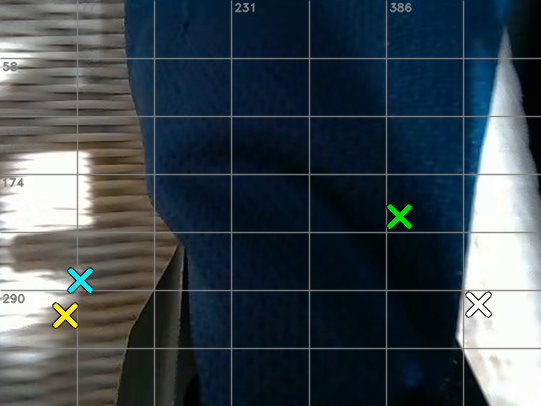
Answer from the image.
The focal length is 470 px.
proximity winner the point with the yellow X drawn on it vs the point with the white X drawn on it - the point with the yellow X drawn on it
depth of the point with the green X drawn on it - 8.1 cm
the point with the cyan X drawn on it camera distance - 13.8 cm
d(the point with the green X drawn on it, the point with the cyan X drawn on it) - 9.9 cm
